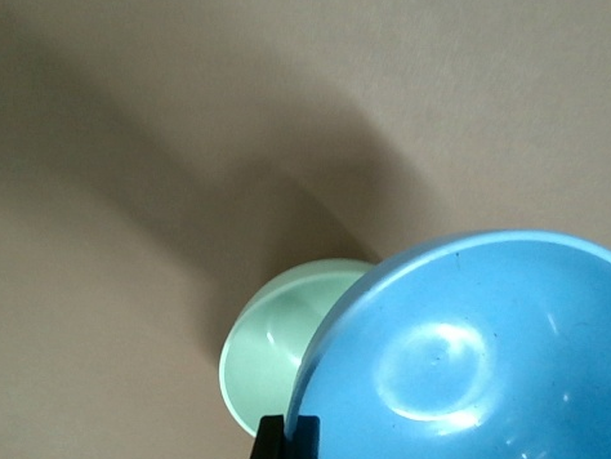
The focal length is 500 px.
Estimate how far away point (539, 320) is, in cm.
17.2
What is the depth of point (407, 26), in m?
0.260
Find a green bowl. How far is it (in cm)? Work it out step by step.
Position in the image: (279, 341)
Endpoints: (232, 416), (324, 259)
Size in pixels = √((324 − 232)² + (416 − 259)²) = 182 px
Real size ≈ 10.5 cm
Distance from the camera = focal length × real size / size in pixels = 500 × 10.5 / 182 = 28.8 cm
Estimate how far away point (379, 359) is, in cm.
18.5
